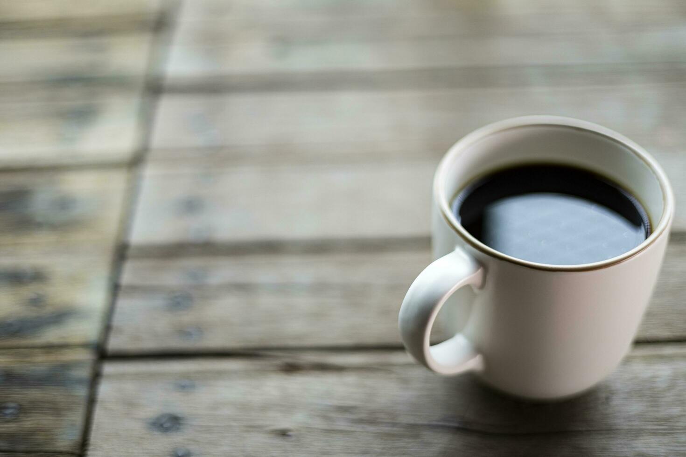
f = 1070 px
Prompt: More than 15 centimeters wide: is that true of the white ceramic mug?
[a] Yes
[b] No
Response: b

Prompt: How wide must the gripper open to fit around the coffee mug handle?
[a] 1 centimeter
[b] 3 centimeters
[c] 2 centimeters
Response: b

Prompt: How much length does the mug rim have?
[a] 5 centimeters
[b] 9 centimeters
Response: b

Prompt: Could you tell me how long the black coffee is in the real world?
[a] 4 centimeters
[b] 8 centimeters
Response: b

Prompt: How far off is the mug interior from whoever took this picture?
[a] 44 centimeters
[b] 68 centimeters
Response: a

